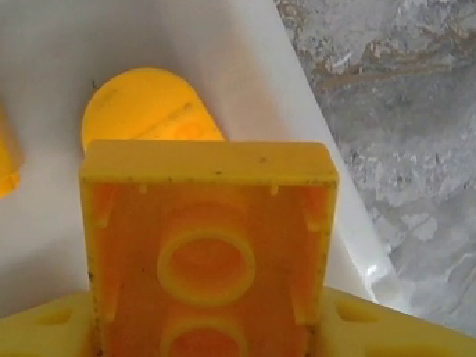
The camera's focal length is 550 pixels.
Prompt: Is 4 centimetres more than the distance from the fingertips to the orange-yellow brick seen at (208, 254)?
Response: Yes.

